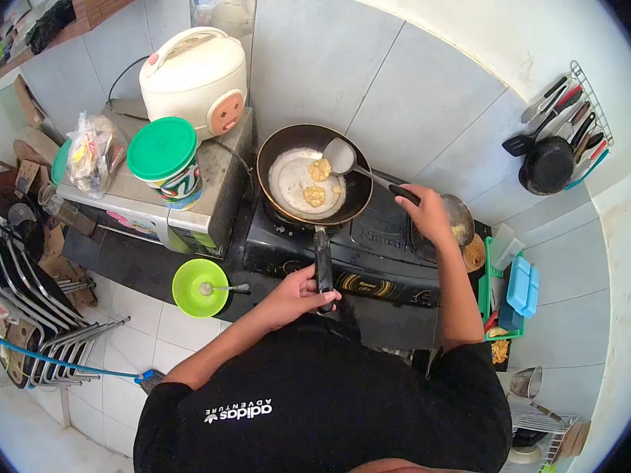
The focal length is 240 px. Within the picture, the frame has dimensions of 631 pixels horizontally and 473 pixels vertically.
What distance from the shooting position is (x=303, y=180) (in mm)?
629

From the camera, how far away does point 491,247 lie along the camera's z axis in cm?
82.5

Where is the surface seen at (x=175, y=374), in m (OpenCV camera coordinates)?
(-0.243, 0.245, 0.324)

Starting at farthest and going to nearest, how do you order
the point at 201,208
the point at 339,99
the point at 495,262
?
the point at 495,262, the point at 339,99, the point at 201,208

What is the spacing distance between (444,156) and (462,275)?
45.8 centimetres

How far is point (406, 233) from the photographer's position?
0.692 m

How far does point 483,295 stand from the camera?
79.1 cm

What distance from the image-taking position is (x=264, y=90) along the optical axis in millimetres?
558

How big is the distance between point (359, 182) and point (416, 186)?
219 mm

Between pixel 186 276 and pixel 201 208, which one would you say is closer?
pixel 201 208

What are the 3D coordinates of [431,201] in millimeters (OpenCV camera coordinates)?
(222, -67, 422)

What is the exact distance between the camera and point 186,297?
0.549 meters

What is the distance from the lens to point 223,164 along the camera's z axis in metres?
0.457

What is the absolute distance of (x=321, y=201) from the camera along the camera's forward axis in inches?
24.41

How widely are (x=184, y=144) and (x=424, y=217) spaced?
1.394 ft

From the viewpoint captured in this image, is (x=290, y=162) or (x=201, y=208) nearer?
(x=201, y=208)

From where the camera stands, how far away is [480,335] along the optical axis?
36.3 centimetres

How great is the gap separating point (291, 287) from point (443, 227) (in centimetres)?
29.5

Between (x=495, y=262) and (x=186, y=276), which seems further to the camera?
(x=495, y=262)

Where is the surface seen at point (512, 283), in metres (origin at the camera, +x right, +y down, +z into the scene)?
(0.770, 0.186, 0.704)

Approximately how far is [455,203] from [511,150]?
0.911ft

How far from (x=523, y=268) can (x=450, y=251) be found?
0.711 meters

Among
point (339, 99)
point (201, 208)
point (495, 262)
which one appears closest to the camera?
point (201, 208)
